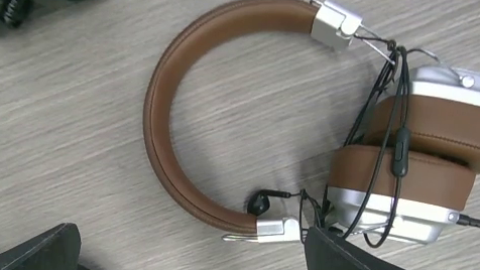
Relative to the headphones seen at [441, 128], the brown headband seen at [259, 14] is on the left in the image.
The way the brown headband seen at [259, 14] must go, vertically in the frame, to land at the headphones seen at [441, 128] is down.
